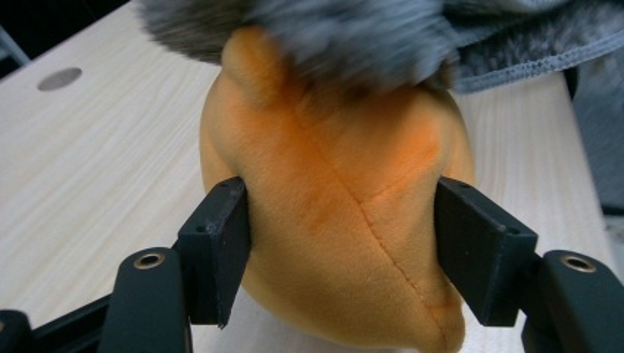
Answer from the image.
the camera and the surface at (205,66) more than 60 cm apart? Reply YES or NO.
NO
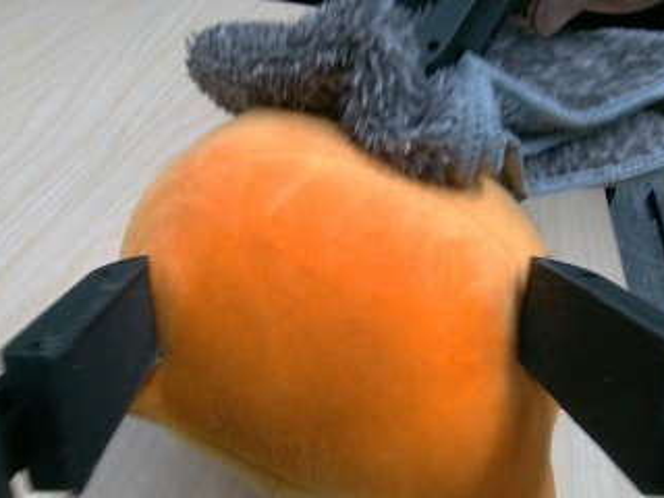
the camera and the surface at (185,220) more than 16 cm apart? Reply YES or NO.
NO
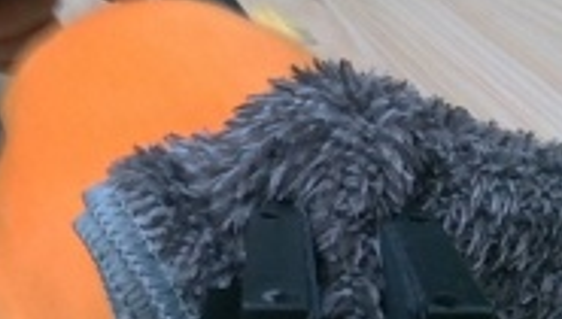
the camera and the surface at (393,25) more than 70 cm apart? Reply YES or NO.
NO
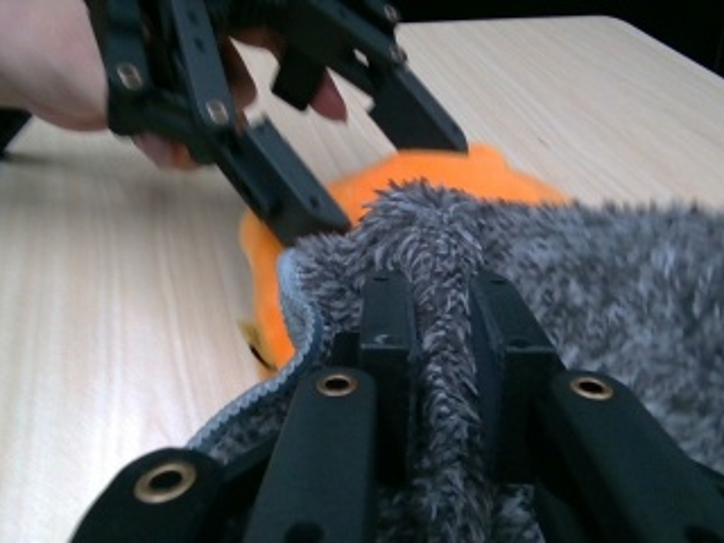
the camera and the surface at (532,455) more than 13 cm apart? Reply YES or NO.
NO
